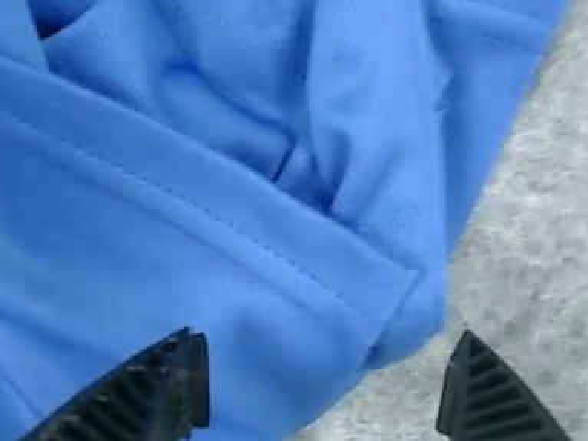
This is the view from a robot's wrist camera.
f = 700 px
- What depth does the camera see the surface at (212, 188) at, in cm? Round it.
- Close to 13cm.
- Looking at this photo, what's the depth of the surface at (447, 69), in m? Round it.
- Approximately 0.15m.
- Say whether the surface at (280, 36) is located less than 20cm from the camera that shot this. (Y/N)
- Y
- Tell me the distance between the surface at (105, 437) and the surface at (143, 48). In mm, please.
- ~75mm
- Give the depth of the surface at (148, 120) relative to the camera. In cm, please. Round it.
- Roughly 12cm from the viewpoint.
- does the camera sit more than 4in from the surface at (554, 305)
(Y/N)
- Y
